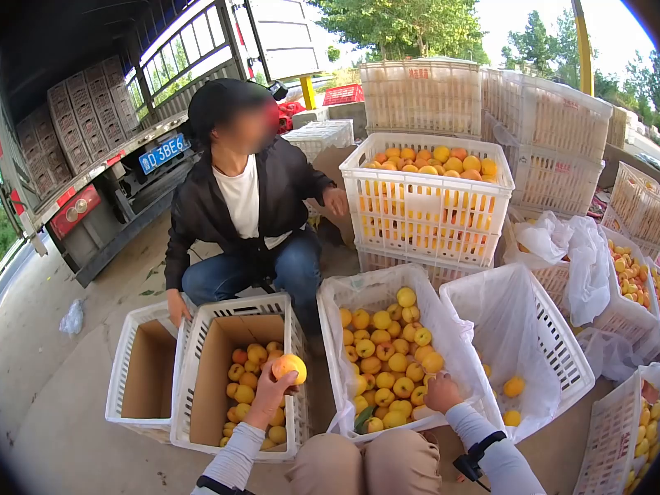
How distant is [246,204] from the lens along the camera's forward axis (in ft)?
2.448

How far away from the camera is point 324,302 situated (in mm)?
753

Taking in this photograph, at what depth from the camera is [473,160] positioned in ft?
2.293

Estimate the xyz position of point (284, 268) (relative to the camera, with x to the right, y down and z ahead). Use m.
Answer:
(-0.122, 0.058, 0.676)

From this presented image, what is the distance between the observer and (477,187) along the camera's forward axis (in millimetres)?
553

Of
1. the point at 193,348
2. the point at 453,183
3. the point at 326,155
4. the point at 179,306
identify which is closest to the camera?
the point at 453,183

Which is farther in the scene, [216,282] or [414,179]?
[216,282]

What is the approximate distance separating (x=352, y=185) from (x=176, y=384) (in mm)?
781

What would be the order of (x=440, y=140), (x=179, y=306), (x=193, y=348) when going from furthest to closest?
(x=440, y=140) > (x=179, y=306) > (x=193, y=348)

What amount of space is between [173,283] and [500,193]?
1004mm

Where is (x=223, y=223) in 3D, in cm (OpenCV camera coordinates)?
(-34.0, -7.8, 75.8)

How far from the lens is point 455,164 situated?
2.399 ft

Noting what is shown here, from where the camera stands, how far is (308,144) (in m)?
1.258

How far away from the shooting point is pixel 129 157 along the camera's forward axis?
1158 millimetres

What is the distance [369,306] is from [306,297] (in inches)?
9.83

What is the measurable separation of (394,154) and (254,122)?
1.726 feet

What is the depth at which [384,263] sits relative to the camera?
89.3 centimetres

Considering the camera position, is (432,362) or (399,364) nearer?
(432,362)

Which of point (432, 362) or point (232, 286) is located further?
point (232, 286)

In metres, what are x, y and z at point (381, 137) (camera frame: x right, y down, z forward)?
(0.199, -0.425, 0.899)

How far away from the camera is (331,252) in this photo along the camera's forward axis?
1341 mm

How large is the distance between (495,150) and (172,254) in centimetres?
117.9

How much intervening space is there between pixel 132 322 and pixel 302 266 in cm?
78.3
